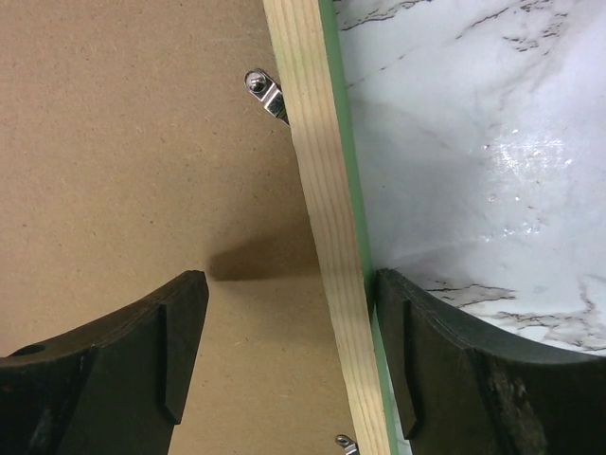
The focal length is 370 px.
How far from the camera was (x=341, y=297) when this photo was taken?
0.14 m

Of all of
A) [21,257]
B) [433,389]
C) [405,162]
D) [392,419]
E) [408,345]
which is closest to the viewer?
[433,389]

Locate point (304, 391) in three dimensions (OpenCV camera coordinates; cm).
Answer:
(-0.1, 8.1, 18.5)

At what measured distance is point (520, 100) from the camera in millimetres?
110

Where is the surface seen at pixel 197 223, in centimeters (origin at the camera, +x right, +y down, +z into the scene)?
(-4.6, -0.3, 15.8)

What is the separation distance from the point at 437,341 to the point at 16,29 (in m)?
0.18

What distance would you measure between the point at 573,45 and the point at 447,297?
9.2 centimetres

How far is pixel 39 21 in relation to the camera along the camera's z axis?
138mm

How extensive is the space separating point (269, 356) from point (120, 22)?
153 mm

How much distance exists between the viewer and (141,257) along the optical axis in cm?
17.7

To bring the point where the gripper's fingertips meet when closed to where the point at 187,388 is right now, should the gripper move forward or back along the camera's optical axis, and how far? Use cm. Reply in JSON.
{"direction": "back", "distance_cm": 2.5}

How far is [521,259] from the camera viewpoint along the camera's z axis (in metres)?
0.13

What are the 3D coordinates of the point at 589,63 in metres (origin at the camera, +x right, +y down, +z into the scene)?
(0.079, -0.046, 0.102)

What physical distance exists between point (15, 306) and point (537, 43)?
0.951 feet

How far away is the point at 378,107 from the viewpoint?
0.12m

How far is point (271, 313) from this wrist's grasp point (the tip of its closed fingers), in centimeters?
2.9

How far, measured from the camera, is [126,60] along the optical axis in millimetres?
136

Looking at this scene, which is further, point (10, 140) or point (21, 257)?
point (21, 257)

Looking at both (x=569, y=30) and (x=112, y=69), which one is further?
(x=112, y=69)

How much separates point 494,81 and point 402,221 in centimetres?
5.4

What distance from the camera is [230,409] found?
0.677ft

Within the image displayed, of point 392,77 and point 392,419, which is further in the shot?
point 392,419

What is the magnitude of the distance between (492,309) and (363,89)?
98 millimetres

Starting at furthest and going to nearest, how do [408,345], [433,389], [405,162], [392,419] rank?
1. [392,419]
2. [405,162]
3. [408,345]
4. [433,389]

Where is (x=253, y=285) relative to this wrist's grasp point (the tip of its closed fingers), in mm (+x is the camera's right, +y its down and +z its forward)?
(-17, 5, 15)

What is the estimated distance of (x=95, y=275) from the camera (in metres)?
0.19

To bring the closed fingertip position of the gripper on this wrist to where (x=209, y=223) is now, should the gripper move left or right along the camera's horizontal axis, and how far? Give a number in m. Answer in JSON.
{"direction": "left", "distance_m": 0.034}
